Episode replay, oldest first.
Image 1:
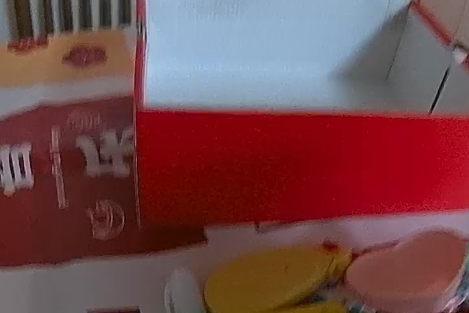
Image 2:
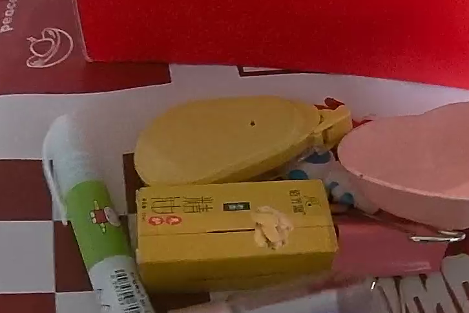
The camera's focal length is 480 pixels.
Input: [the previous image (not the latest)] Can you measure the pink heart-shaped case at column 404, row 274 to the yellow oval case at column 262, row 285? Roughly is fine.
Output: 8 centimeters
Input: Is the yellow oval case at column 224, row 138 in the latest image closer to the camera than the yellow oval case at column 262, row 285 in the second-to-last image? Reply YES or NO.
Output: YES
